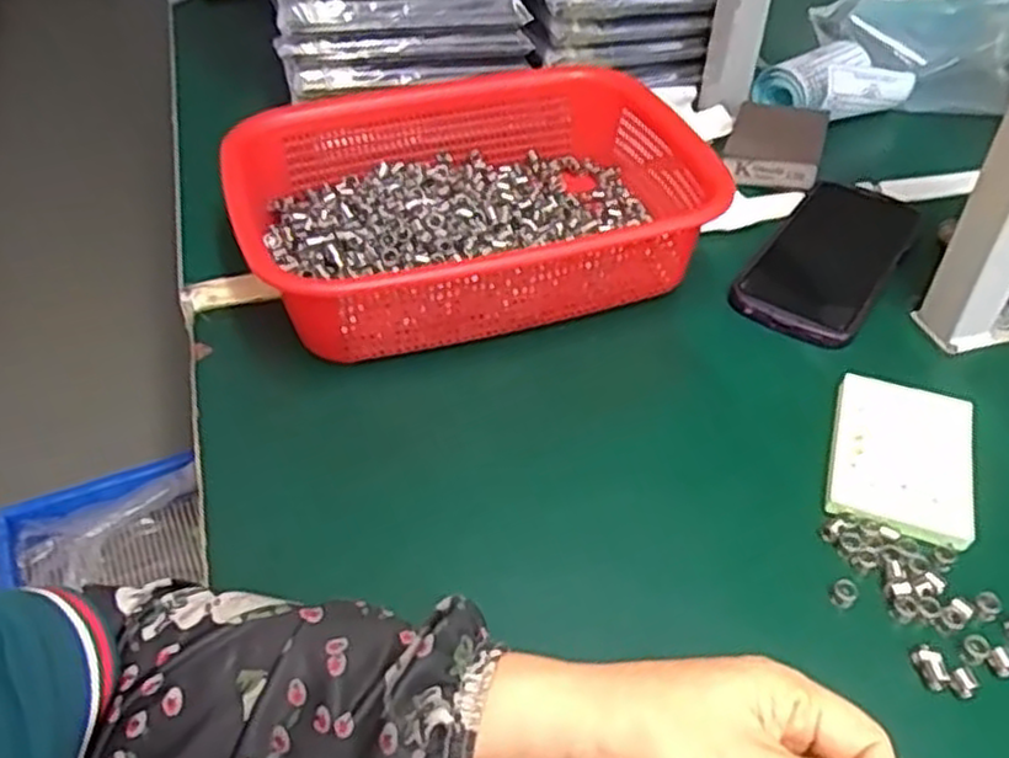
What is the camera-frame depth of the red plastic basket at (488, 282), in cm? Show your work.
Edge pixels: (238, 247), (726, 166)
Physical size across the view ≈ 31.6 cm
Size in pixels = sqrt((726 - 238)^2 + (247 - 166)^2) = 495 px
Focal length ≈ 870 px
Depth = focal length * physical size / size in pixels = 870 * 31.6 / 495 = 55.5 cm
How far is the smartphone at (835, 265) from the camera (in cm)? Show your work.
Edge pixels: (866, 189), (778, 332)
Physical size across the view ≈ 11.1 cm
Size in pixels = sqrt((866 - 778)^2 + (332 - 189)^2) = 168 px
Depth = focal length * physical size / size in pixels = 870 * 11.1 / 168 = 57.5 cm
